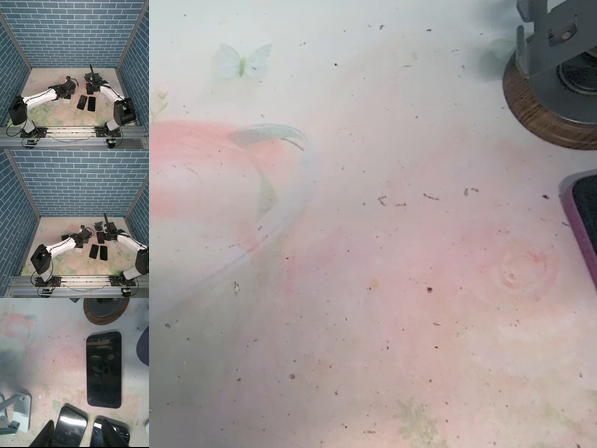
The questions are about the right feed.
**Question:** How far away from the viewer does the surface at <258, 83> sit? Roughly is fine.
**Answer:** about 13in

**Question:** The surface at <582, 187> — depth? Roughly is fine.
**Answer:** about 12in

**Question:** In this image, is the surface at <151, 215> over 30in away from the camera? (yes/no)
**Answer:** no

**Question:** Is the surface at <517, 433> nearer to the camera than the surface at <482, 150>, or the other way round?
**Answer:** the surface at <517, 433>

